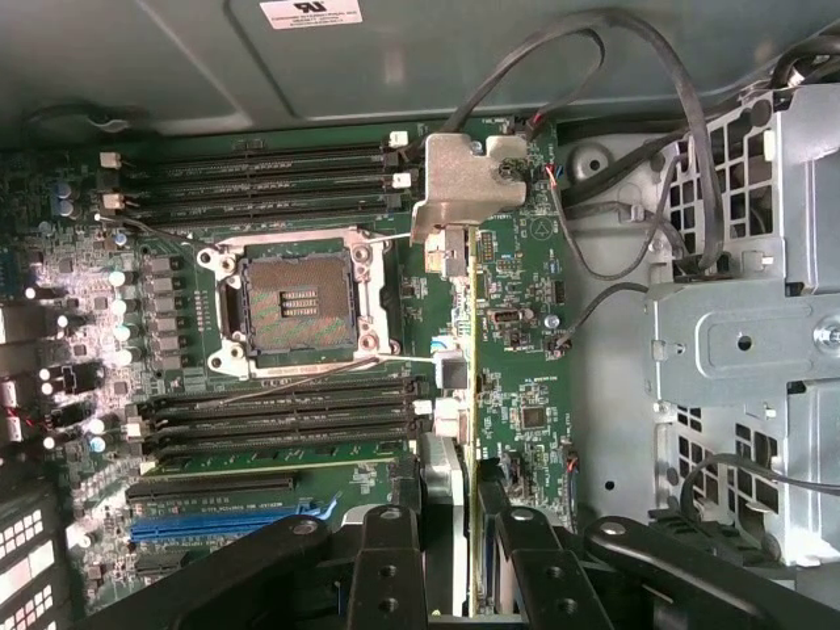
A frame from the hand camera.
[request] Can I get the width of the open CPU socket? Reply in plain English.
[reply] About 8.7 cm across.
